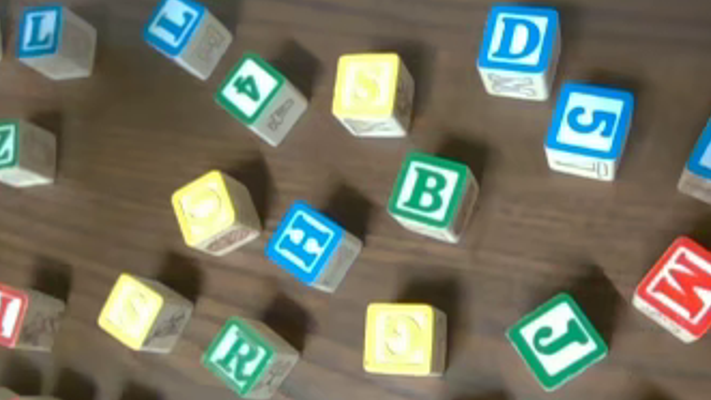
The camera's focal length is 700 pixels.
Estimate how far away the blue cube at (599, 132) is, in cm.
28.0
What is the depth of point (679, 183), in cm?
29.3
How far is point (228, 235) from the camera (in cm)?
35.0
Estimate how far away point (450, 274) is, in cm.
33.2
